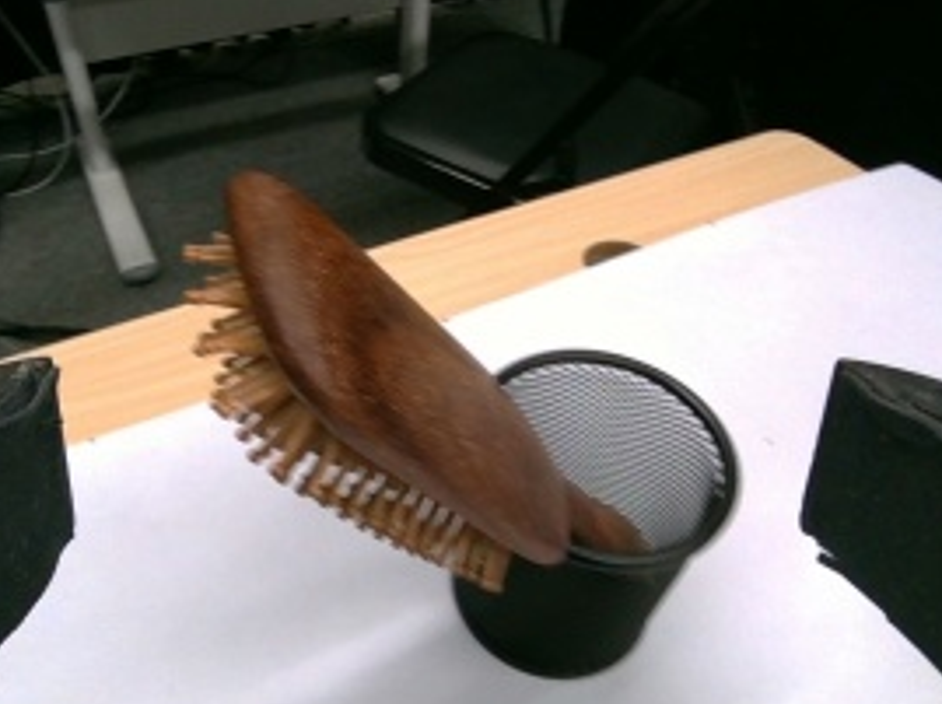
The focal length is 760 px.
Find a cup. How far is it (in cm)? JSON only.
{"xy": [632, 436], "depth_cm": 29.0}
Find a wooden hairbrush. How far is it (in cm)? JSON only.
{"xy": [376, 415], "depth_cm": 13.9}
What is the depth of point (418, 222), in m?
1.528
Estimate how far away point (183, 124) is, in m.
1.753
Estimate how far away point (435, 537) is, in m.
0.183
